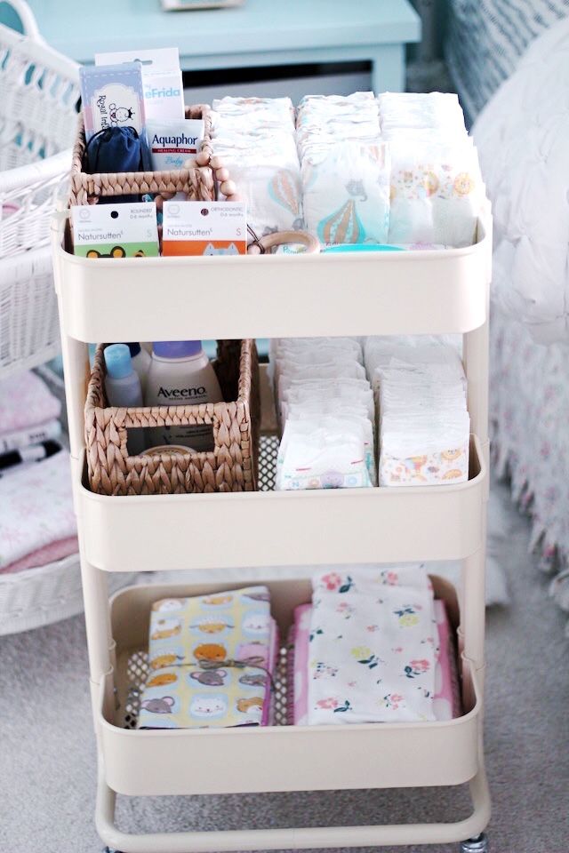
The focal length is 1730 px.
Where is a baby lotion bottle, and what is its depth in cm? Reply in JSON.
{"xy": [181, 389], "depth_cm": 184.6}
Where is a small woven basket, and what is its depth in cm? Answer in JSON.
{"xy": [180, 466], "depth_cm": 177.8}
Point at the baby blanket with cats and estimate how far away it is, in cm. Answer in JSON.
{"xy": [211, 661], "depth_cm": 206.3}
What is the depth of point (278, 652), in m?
2.143
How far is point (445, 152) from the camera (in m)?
1.753
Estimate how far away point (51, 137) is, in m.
2.528
